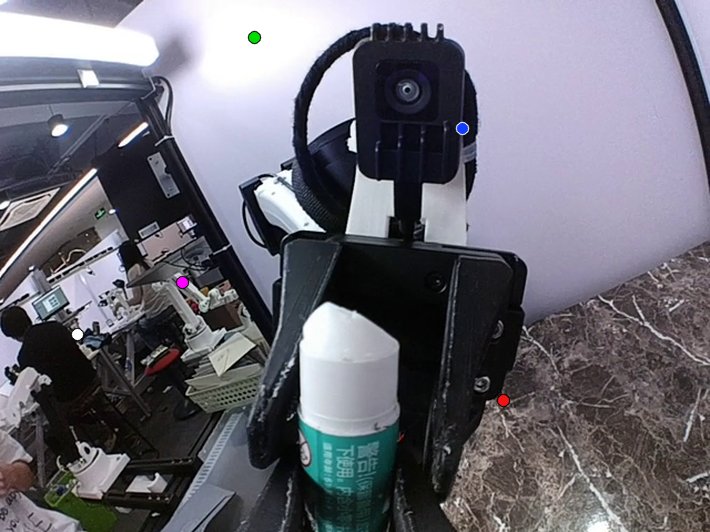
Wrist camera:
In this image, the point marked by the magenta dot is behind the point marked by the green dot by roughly 25.4 in.
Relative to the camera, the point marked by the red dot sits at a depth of 20.4 in.
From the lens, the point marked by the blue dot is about 4.7 in away.
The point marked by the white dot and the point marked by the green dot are 130.1 in apart.
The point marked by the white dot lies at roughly 110.1 in from the camera.
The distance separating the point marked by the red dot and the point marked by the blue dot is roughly 20.1 in.
